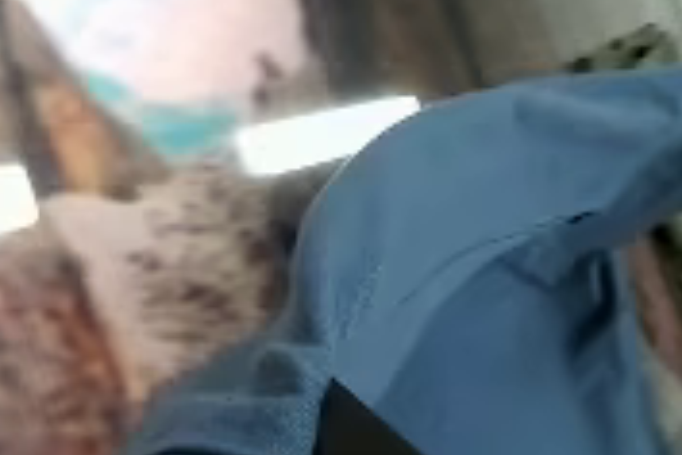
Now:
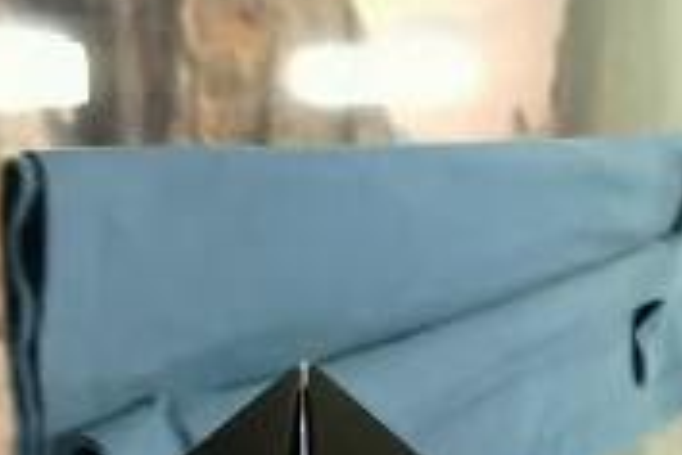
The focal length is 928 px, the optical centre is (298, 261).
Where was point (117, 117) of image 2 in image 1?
out of view
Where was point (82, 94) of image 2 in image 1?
out of view
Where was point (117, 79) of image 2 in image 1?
out of view
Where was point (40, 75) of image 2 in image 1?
out of view
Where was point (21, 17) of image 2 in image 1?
out of view
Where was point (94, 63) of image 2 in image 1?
out of view
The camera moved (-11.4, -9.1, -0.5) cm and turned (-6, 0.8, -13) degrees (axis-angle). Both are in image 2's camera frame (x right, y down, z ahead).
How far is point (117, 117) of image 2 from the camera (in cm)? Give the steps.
Same point in image 1: out of view, so can't triangulate
Depth by eye ≈ 29.6 cm
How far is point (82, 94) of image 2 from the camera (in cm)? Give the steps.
Same point in image 1: out of view, so can't triangulate
Depth by eye ≈ 28.7 cm
